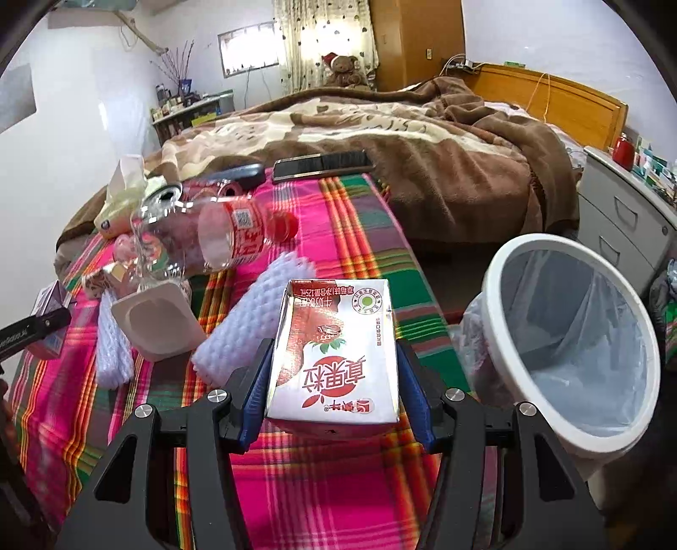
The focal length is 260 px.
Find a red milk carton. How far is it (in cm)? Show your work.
Location: (334, 351)
Edges: (274, 352), (396, 352)
Apparent size = 396 − 274 = 122 px
Real size ≈ 4.7 cm
Depth = focal length × real size / apparent size = 260 × 4.7 / 122 = 10.0 cm
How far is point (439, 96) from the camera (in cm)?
111.4
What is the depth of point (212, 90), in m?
1.821
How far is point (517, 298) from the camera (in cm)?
25.1
